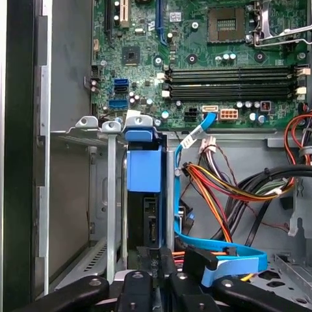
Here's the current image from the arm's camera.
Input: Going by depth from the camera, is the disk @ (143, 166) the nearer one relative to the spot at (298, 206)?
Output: yes
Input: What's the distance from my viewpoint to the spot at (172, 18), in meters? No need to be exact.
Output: Its depth is about 0.31 meters.
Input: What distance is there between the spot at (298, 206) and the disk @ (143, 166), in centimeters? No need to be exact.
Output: It comes to 18 centimeters.
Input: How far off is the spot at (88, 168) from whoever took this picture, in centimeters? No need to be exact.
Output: Approximately 31 centimeters.
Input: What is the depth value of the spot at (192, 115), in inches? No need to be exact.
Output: Approximately 12 inches.
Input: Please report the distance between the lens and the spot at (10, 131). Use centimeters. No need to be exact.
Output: Depth: 15 centimeters.
